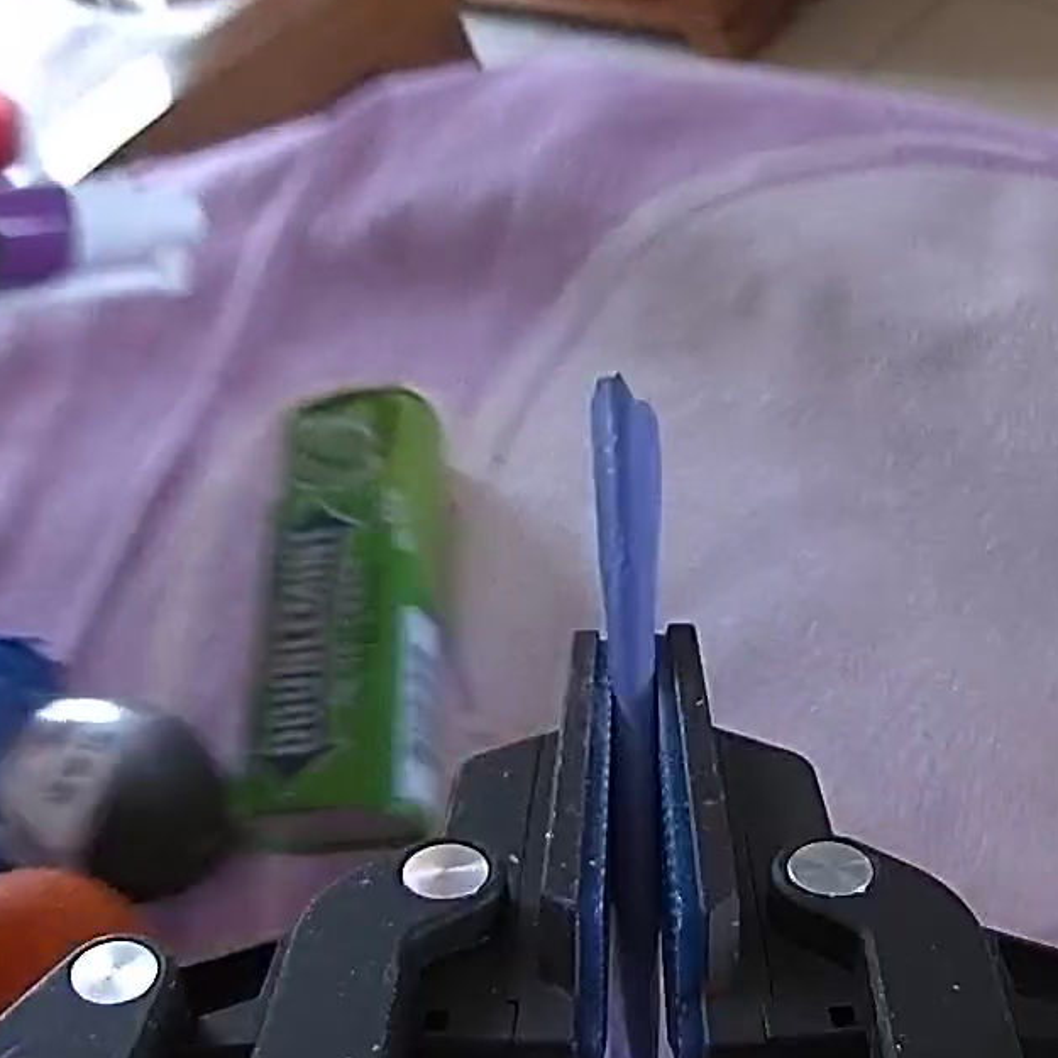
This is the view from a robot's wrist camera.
Hooking the green gum pack and towing it leftward across the picture would take it which way, away from the centre or toward the centre?
away from the centre

Which half of the picture would contain the green gum pack, right or left, after a flip that keeps the left and right edges where they are?
left

